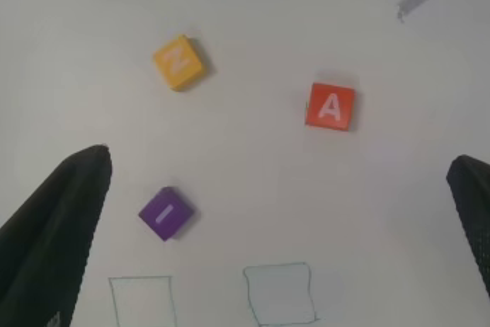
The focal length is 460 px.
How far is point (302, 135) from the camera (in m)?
0.34
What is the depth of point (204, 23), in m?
0.34
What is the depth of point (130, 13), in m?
0.35
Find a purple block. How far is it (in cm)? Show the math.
Position in the image: (166, 214)
Endpoints: (151, 228), (181, 198)
Span in the image = sqrt((181 - 151)^2 + (228 - 198)^2) = 42 px
True span ≈ 3.2 cm
Distance = focal length * true span / span in the image = 460 * 3.2 / 42 = 35.0 cm
